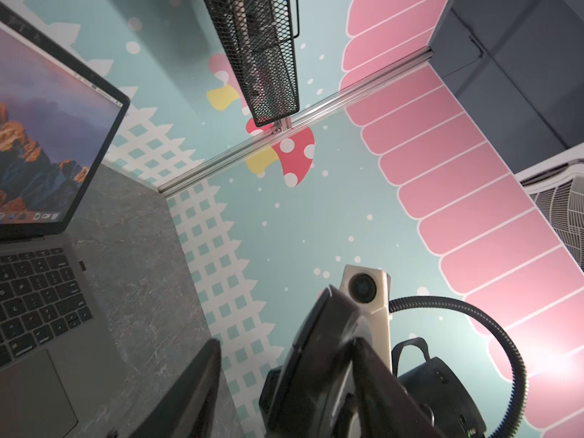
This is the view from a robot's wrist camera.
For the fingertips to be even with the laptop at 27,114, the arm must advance 194 millimeters.
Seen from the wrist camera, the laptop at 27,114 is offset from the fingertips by 252 millimeters to the left.
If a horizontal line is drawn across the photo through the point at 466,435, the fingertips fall above it.
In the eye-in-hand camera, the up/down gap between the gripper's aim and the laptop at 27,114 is 60 millimeters up.
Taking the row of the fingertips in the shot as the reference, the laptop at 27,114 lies above it.
